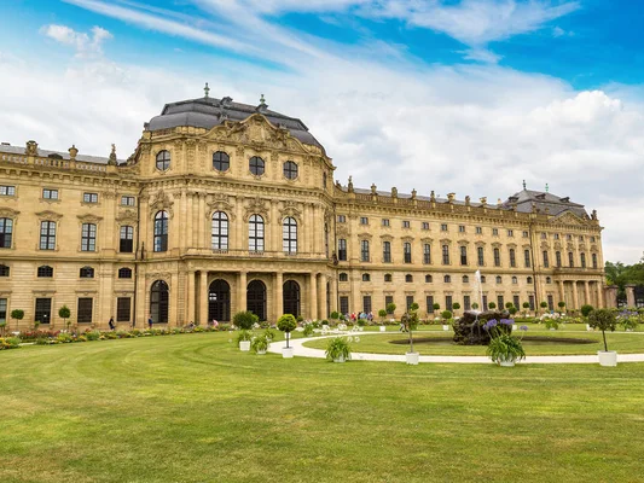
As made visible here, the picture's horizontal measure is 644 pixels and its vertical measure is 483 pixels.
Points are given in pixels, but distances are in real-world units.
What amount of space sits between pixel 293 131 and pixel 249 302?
67.9 ft

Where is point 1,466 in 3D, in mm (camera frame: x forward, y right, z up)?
(6993, -4886, -3437)

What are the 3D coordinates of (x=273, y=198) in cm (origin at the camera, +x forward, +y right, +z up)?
(4861, -514, 457)

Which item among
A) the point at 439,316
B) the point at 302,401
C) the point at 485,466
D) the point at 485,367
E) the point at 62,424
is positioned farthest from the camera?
the point at 439,316

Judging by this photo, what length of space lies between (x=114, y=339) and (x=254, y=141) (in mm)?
24859

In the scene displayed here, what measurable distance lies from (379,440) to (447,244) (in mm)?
59056

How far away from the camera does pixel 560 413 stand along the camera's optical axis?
9.41 metres

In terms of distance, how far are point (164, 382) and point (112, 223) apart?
3518 cm

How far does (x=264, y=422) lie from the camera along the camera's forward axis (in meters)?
9.26

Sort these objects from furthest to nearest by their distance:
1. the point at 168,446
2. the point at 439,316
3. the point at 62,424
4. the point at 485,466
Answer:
the point at 439,316 → the point at 62,424 → the point at 168,446 → the point at 485,466

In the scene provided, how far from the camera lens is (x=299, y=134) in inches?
2091

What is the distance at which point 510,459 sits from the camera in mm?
6857

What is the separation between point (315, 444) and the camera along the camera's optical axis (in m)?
7.75

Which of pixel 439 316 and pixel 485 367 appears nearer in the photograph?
pixel 485 367

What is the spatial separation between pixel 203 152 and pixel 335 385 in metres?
37.4

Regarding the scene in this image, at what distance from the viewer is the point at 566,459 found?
6803 millimetres

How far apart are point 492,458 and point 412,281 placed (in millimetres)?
54897

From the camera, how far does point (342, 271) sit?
56.2 m

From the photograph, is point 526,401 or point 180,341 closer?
point 526,401

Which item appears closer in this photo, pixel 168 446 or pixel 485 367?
pixel 168 446

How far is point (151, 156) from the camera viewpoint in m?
46.4

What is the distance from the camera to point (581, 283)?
73.7m

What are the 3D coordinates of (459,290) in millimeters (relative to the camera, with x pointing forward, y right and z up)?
(63800, 19254, -6830)
